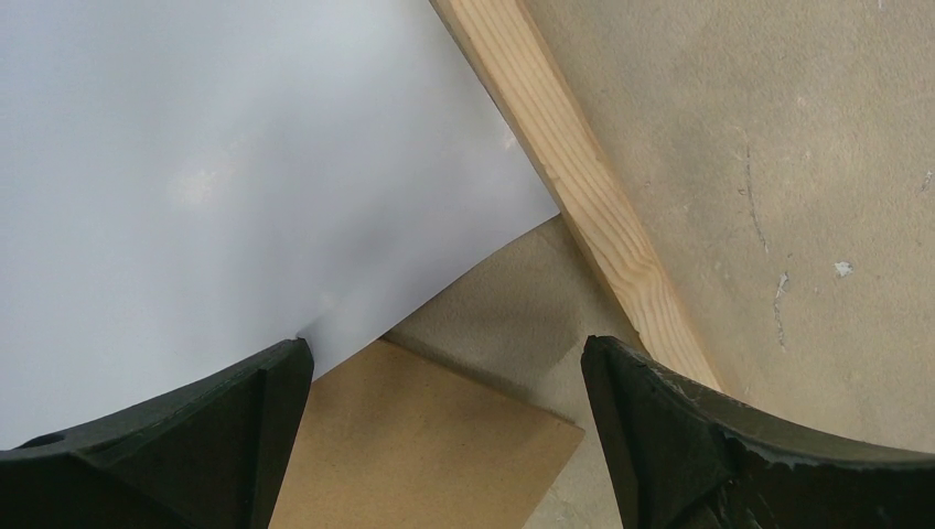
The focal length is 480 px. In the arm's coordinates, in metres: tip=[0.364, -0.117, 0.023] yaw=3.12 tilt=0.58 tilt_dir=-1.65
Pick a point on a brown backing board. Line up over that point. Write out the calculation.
Brown backing board: at (423, 452)
Going straight down, the gripper lands at: (450, 336)
Offset right in the picture ~ -0.010 m
Offset up in the picture ~ -0.043 m
Picture right, in the arm's axes = (cos(yaw), sin(yaw)) = (cos(3.12), sin(3.12)) = (-1.000, 0.022)
Picture up, in the arm's axes = (-sin(yaw), cos(yaw)) = (-0.022, -1.000)
Move = offset right * picture right + offset up * picture up = -0.010 * (-1.000, 0.022) + (-0.043) * (-0.022, -1.000) = (0.011, 0.043) m
New position = tip + move = (0.364, -0.117) + (0.011, 0.043) = (0.375, -0.074) m
Length of the move = sqrt(0.011**2 + 0.043**2) = 0.044 m
Lined up before the move (within 0.02 m)? 0.044 >= 0.02, so no
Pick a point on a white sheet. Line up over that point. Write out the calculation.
White sheet: at (267, 171)
Going straight down, the gripper lands at: (450, 336)
Offset right in the picture ~ -0.054 m
Offset up in the picture ~ 0.054 m
Picture right, in the arm's axes = (cos(yaw), sin(yaw)) = (cos(3.12), sin(3.12)) = (-1.000, 0.022)
Picture up, in the arm's axes = (-sin(yaw), cos(yaw)) = (-0.022, -1.000)
Move = offset right * picture right + offset up * picture up = -0.054 * (-1.000, 0.022) + 0.054 * (-0.022, -1.000) = (0.053, -0.055) m
New position = tip + move = (0.364, -0.117) + (0.053, -0.055) = (0.417, -0.172) m
Length of the move = sqrt(0.053**2 + (-0.055)**2) = 0.076 m
Lined up before the move (within 0.02 m)? 0.076 >= 0.02, so no
